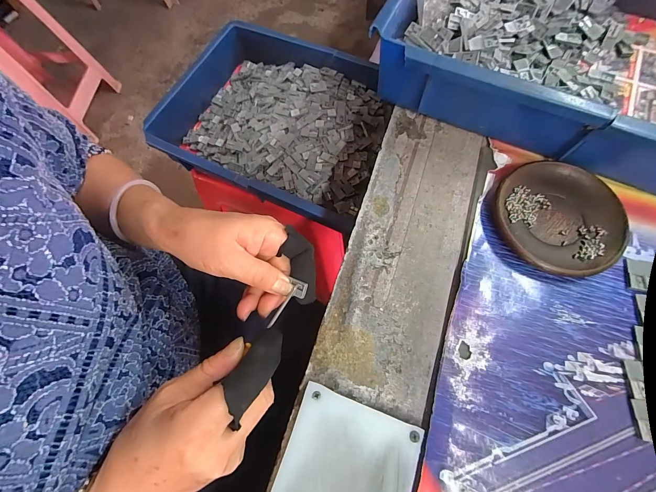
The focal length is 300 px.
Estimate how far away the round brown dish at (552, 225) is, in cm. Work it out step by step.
Edges: (492, 217), (627, 217)
Actual size: about 12.7 cm
Size in pixels = 627 - 492 = 135 px
Distance = focal length * actual size / size in pixels = 300 * 12.7 / 135 = 28.2 cm
